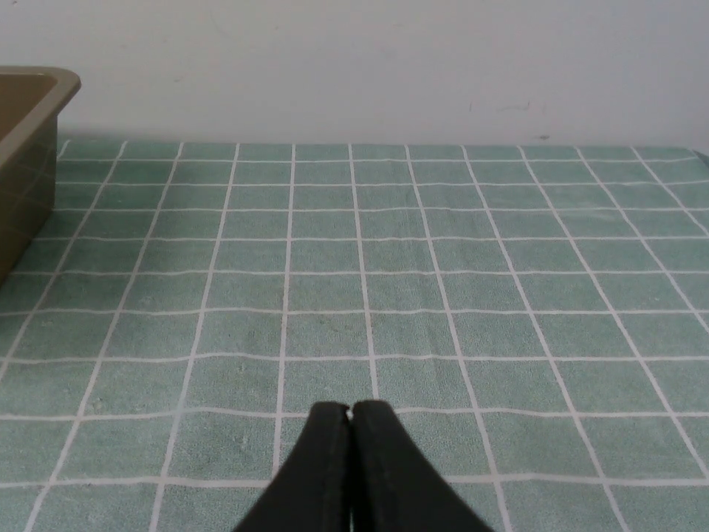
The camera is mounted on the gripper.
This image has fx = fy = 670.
Point (552, 258) and point (598, 142) differ in depth, and the closer of them is point (552, 258).
distance from point (598, 142) to point (139, 261) is roughly 15.9 in
Point (139, 261) sits 16.7 in from the camera.
